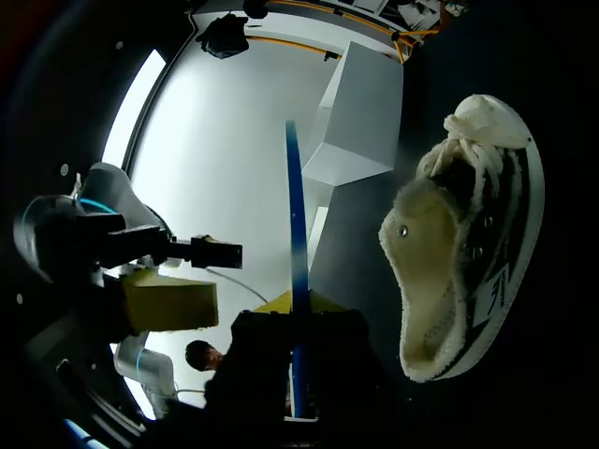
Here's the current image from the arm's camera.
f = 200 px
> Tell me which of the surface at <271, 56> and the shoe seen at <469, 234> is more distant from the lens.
surface at <271, 56>
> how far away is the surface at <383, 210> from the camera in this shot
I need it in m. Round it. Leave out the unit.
0.33
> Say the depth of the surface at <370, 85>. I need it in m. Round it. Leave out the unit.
0.30
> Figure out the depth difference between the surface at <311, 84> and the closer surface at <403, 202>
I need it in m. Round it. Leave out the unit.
1.33
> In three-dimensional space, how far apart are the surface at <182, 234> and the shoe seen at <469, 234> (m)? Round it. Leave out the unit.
1.81
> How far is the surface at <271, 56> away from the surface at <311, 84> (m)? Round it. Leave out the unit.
0.52
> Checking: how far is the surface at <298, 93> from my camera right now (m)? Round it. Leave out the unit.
1.44
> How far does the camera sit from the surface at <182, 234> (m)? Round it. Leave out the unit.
1.50
